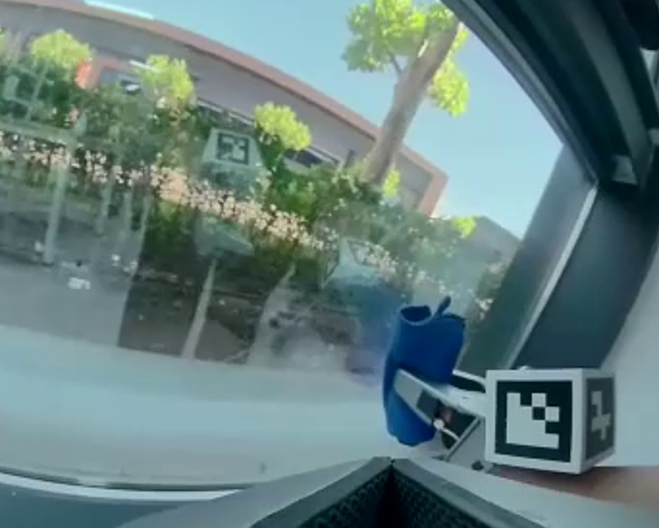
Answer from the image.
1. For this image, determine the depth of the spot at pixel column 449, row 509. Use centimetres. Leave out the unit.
5.7
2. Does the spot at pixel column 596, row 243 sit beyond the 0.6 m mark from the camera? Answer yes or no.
No.
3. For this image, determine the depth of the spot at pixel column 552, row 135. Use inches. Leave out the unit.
13.3
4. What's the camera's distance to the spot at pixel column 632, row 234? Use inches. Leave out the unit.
11.7
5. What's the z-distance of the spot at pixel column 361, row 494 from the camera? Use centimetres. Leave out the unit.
7.2
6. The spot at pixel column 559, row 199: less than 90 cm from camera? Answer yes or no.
Yes.
